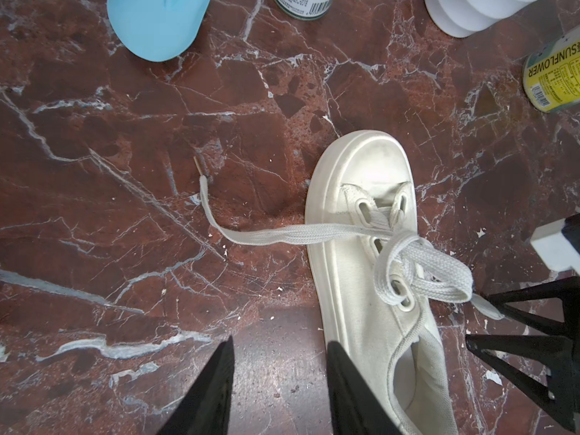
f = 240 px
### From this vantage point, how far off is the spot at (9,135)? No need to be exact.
181 millimetres

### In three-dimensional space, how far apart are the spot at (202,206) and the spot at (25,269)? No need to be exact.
138 millimetres

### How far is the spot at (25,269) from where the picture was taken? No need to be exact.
179 millimetres

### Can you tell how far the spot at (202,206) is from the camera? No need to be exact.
218 millimetres

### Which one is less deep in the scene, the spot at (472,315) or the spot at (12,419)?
the spot at (12,419)

